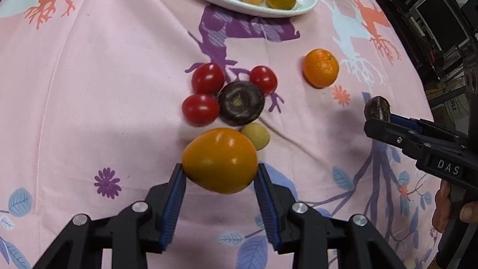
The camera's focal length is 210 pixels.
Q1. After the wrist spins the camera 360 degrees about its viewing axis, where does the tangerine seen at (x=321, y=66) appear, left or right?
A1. right

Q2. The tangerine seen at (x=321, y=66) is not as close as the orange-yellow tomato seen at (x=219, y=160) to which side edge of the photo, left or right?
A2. left

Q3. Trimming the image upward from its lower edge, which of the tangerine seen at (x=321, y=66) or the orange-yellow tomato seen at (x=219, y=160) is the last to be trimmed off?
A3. the tangerine

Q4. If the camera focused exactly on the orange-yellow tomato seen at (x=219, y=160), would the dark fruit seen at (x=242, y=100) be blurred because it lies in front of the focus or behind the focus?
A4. behind the focus

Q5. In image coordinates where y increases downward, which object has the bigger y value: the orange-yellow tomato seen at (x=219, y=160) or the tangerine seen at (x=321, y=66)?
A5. the orange-yellow tomato

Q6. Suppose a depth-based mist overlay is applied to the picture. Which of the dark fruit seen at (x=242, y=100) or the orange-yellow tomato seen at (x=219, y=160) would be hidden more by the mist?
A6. the dark fruit

